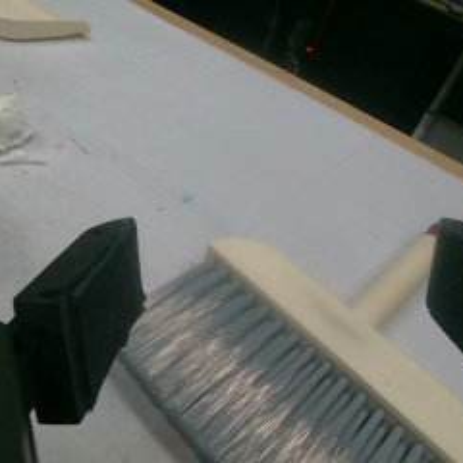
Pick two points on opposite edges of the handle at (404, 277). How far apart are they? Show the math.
True size ≈ 2.3 cm
Endpoints: (390, 263), (416, 289)
Size in pixels = √((416 - 390)² + (289 - 263)²) = 37 px
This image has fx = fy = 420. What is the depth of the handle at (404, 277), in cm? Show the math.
Distance from the camera = focal length × true size / size in pixels = 420 × 2.3 / 37 = 26.1 cm
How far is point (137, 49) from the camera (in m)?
0.451
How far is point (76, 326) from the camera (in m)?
0.068
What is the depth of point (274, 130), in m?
0.395
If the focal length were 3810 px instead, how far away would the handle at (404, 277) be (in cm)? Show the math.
Distance from the camera = focal length × true size / size in pixels = 3810 × 2.3 / 37 = 236.8 cm
